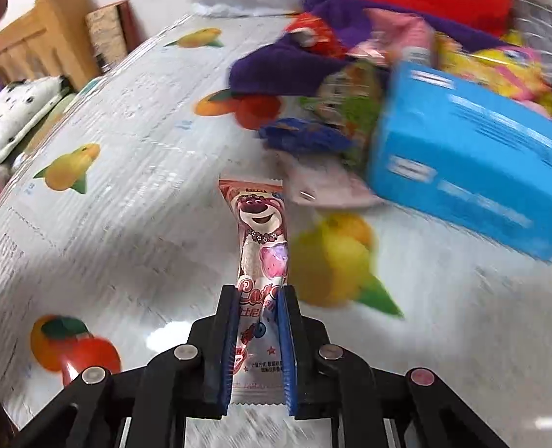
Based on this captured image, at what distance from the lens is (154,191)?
20.8 centimetres

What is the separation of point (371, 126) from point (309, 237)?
0.252 ft

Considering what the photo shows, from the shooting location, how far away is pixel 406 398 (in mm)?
64

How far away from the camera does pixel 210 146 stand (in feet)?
0.746

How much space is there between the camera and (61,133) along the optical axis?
0.270 m

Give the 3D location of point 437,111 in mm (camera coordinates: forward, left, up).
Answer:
(147, -94, 64)

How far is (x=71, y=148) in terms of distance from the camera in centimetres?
25.1

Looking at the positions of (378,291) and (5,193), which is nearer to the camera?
(378,291)

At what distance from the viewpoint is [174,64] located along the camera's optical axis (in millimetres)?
310

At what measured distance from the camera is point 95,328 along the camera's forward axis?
0.155 metres

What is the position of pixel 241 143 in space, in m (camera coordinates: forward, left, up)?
(0.227, 0.027, 0.063)

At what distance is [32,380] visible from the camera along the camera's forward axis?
5.25 inches

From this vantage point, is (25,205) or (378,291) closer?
(378,291)

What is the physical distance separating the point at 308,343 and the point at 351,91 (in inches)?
6.01

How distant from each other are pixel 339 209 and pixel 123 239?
146 mm

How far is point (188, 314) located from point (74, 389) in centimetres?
10.5

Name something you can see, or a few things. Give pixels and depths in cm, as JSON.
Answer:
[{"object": "light blue box", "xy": [476, 160], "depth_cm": 13.2}, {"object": "pink bear-print snack stick", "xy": [262, 227], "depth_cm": 13.7}]

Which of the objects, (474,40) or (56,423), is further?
(474,40)
